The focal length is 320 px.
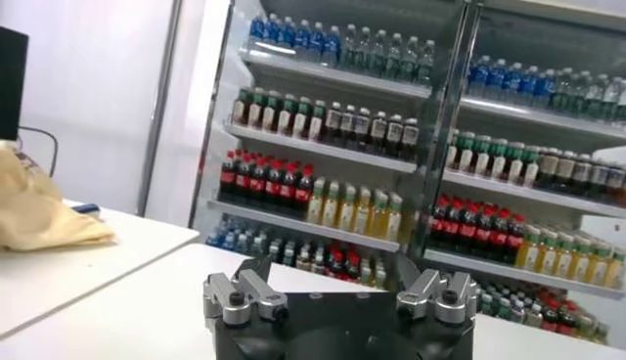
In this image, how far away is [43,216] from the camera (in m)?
0.526

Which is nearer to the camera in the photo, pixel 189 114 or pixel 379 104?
pixel 379 104

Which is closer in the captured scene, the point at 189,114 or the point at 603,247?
the point at 603,247

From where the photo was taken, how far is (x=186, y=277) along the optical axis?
20.29 inches

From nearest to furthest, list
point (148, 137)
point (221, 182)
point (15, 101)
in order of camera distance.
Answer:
point (15, 101) → point (221, 182) → point (148, 137)

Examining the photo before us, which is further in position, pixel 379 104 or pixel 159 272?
pixel 379 104

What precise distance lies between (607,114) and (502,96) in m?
0.399

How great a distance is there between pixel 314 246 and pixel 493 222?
0.794m

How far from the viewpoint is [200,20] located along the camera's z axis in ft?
6.383

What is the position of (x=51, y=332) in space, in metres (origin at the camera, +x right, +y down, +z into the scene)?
(-0.273, 0.153, 0.328)

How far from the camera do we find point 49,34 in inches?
75.55

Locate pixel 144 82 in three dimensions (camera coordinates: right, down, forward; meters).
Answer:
(-1.057, -0.617, 1.960)

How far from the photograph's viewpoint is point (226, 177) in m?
1.438

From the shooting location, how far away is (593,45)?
120.7 centimetres

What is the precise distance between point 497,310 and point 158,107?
83.34 inches

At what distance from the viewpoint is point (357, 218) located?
1382 mm

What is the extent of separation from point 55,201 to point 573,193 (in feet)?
5.620

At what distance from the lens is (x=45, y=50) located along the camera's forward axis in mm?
1927

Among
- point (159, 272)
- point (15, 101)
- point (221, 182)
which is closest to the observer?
point (159, 272)

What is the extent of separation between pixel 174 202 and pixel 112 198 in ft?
1.257

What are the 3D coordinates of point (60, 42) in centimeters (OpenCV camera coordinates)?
(-154.9, -84.9, 192.3)

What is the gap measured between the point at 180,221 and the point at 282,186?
1.024m

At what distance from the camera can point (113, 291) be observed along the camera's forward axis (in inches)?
16.96
